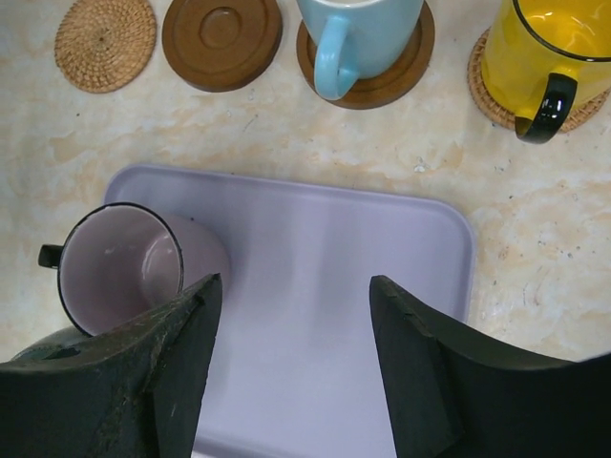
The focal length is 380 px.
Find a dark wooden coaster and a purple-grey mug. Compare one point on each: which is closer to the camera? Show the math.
Dark wooden coaster: pixel (221, 43), depth ≈ 32.3 cm
Purple-grey mug: pixel (128, 258), depth ≈ 29.1 cm
Compare the depths: 29.1 < 32.3
Closer: purple-grey mug
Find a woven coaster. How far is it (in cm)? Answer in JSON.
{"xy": [105, 38], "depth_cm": 34.9}
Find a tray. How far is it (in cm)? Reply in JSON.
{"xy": [296, 390], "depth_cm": 28.6}
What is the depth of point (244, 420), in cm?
29.1
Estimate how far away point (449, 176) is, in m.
0.282
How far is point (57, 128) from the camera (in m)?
0.356
